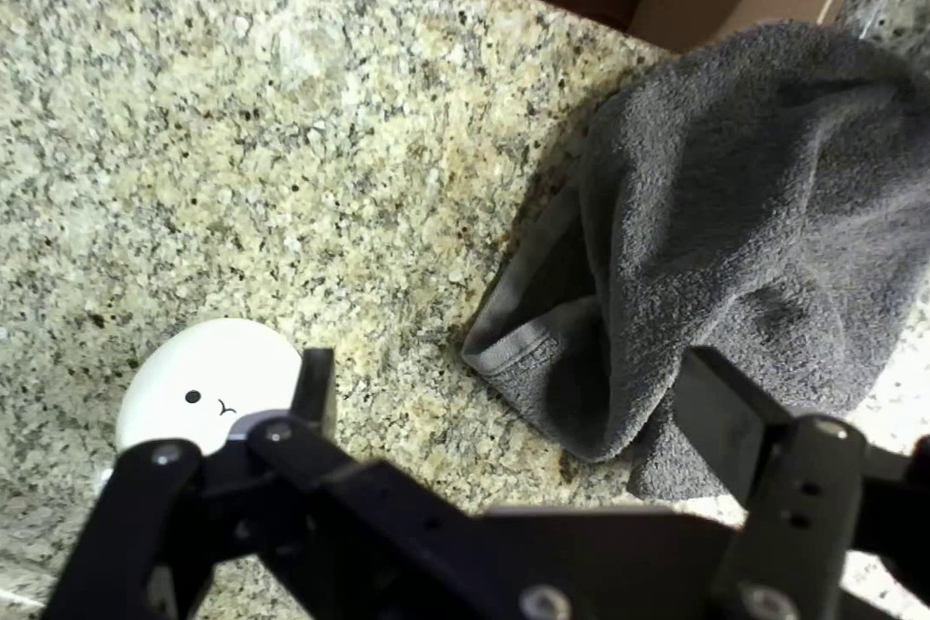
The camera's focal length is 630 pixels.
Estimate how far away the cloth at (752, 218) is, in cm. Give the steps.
Real span ≈ 30.9 cm
Edge pixels: (605, 460), (862, 39)
Span in the image = √((862 − 605)² + (460 − 39)²) = 493 px
Depth = focal length × real span ÷ span in the image = 630 × 30.9 ÷ 493 = 39.5 cm
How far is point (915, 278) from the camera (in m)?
0.42
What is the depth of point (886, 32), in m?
0.42
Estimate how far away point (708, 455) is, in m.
0.15
